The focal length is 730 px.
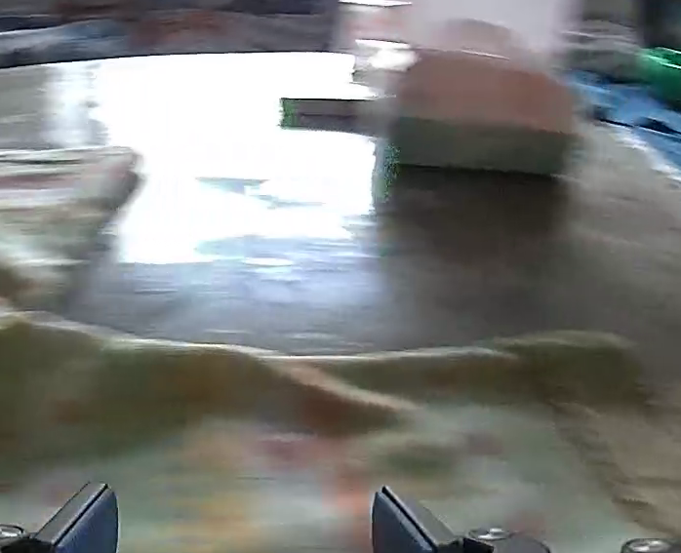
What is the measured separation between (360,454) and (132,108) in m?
0.349

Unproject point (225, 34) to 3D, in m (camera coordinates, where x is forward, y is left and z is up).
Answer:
(1.770, 0.280, 0.622)

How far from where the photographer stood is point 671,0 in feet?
6.463

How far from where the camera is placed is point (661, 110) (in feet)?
5.222

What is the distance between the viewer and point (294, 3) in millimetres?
1816

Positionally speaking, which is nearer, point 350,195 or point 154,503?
point 154,503

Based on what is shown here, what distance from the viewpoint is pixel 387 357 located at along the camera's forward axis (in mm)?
252

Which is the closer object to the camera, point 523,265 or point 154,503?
point 154,503

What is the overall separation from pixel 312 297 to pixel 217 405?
0.080m

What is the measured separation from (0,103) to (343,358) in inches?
15.02

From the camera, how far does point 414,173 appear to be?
406mm

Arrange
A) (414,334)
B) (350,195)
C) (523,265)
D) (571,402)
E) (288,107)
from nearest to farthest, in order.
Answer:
(571,402) < (414,334) < (523,265) < (350,195) < (288,107)

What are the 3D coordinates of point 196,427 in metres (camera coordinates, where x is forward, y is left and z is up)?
(0.218, 0.044, -0.047)

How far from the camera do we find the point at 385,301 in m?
0.294

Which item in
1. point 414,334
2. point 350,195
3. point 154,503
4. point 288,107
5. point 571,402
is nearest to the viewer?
point 154,503

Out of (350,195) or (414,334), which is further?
(350,195)

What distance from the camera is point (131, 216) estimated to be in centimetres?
34.4

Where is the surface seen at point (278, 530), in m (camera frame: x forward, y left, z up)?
(0.187, 0.016, -0.068)

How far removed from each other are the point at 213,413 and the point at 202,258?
104mm

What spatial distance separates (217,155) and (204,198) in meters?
0.059

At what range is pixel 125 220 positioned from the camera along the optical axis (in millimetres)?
338

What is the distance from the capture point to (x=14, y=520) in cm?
18.0

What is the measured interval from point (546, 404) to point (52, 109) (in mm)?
399
